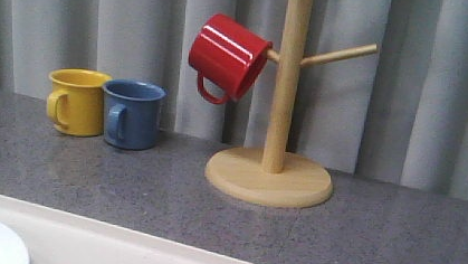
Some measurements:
Q: For my lab report, what is the width of the yellow mug located at (76, 100)? Tell me briefly.
A: Around 6.5 centimeters across.
Q: Can the hand, opened 3.3 centimeters, get around the blue mug located at (133, 102)? Return a boolean.
A: False
Q: Estimate the camera's range to the blue mug located at (133, 102). Answer in a sentence.
A: The depth is 63.6 centimeters.
